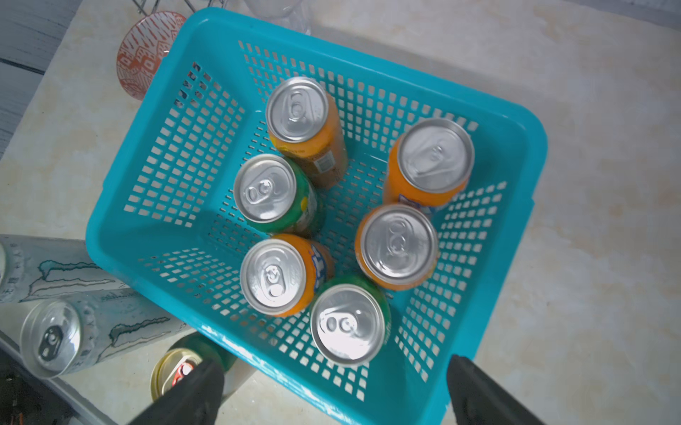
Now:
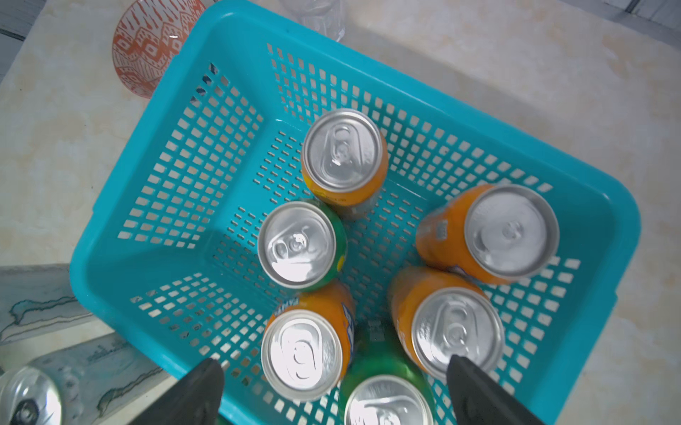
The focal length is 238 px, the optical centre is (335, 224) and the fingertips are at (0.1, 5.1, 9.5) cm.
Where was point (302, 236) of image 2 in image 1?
[269, 181]
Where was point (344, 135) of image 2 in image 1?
[297, 97]
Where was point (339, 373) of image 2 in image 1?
[304, 288]
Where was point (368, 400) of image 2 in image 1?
[329, 308]
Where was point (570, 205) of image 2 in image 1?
[495, 140]
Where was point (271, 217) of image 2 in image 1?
[245, 171]
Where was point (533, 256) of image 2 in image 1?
[457, 173]
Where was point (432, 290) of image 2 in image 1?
[375, 213]
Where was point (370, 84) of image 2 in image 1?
[321, 59]
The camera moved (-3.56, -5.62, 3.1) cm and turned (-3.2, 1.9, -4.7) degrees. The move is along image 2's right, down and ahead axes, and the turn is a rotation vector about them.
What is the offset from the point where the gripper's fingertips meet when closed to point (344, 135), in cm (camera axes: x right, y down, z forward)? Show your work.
Match in image 1: (297, 97)
Lens distortion: small, but non-square pixels can throw off triangulation
Depth ~ 16.7 cm
Right of the camera ~ 0.6 cm
Down from the camera ~ -5.9 cm
Offset = (right, down, depth) - fingertips = (0.6, -5.9, 16.7) - (0.1, 5.1, 9.5) = (0.5, -11.0, 7.2) cm
Would the fingertips close on that exact spot? no
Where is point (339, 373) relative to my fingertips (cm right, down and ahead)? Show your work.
Match in image 1: (304, 288)
Lens distortion: small
Without the rotation = (304, 288) rotated by (3.2, -1.9, 4.7) degrees = (292, 271)
Parallax in y = 271 - 373 = -102 px
Pixels from centre = 271 - 224 = 47 px
Depth = (focal length * move down - pixels from centre * move ahead) / parallax = (238 * (-5.62) - 47 * 3.1) / (-102) = (-1337.56 - 145.7) / (-102) = -1483.26 / (-102) = 14.5 cm
Right of the camera ~ 0.2 cm
Down from the camera ~ 8.4 cm
Offset = (right, down, depth) - fingertips = (0.2, 8.4, 14.5) - (0.1, 5.1, 9.5) = (0.1, 3.3, 5.0) cm
Would the fingertips close on that exact spot? no
